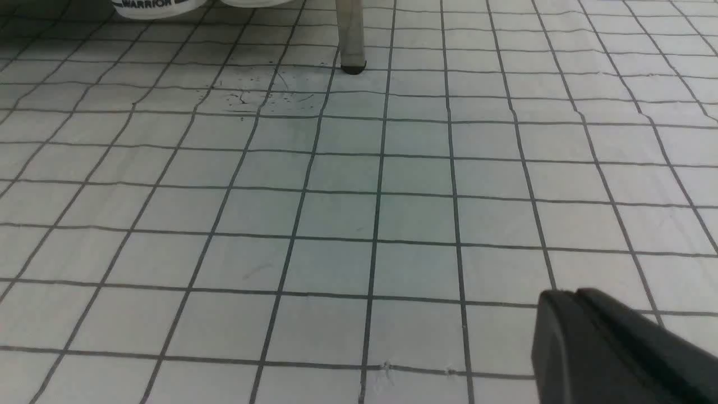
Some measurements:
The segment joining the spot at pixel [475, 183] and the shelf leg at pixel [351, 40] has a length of 16.8 cm.
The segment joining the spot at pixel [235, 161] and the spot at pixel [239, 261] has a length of 8.9 cm.
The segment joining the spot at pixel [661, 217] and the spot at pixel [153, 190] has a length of 31.7 cm.
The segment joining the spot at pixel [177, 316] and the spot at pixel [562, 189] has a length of 24.0 cm.
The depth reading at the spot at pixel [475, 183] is 32.9 cm.
